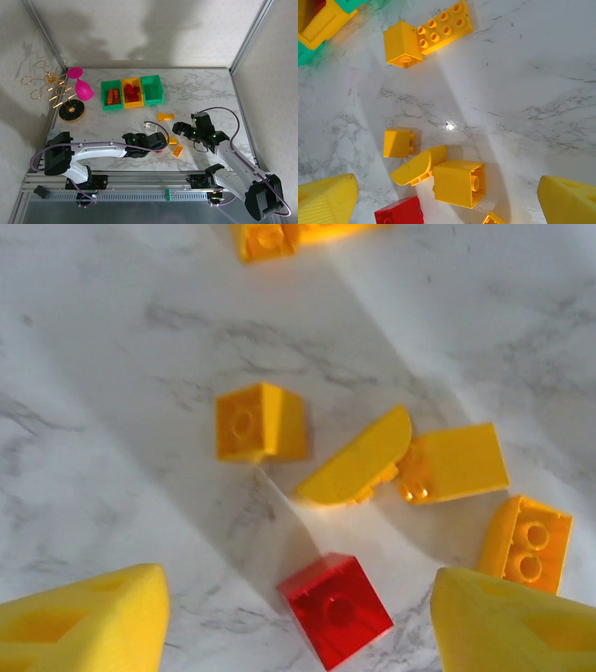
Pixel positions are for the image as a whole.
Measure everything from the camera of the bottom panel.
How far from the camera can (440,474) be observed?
0.189 metres

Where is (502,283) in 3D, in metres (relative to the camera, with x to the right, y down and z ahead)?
(0.126, -0.101, 0.256)

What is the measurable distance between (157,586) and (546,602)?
0.248 ft

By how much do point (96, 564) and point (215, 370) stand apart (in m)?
0.107

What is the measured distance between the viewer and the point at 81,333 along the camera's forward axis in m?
0.204

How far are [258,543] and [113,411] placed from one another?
9.4 cm

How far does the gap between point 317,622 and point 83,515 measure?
0.115 metres

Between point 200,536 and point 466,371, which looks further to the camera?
point 466,371

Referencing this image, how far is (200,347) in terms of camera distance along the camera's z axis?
0.213m

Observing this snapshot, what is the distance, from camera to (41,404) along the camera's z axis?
0.194m

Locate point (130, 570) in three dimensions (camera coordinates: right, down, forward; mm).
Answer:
(-35, 25, 86)

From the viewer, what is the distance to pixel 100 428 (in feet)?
0.645

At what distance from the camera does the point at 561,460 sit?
239 mm

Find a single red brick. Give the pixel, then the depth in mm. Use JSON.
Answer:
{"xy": [334, 609], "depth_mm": 159}

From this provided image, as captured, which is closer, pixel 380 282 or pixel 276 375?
pixel 276 375

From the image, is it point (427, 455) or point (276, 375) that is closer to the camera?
point (427, 455)

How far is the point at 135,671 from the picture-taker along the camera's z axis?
7.7 cm

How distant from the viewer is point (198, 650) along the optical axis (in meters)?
0.185
